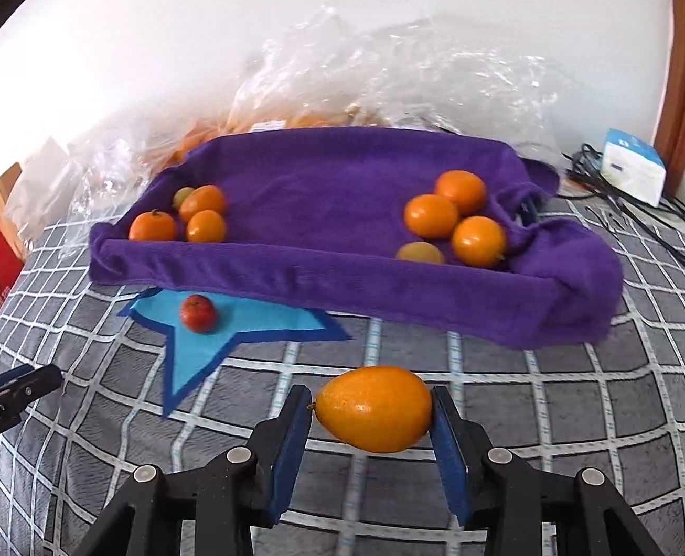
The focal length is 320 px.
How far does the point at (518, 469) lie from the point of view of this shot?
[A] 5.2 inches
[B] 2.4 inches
[B] 2.4 inches
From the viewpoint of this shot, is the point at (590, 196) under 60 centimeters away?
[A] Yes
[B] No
[A] Yes
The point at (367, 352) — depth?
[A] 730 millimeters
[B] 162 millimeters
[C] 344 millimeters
[B] 162 millimeters
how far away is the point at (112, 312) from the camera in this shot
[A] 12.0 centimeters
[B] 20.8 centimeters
[B] 20.8 centimeters
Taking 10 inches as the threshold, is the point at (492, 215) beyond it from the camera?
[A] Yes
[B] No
[B] No
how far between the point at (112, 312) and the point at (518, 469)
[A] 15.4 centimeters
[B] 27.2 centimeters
[B] 27.2 centimeters
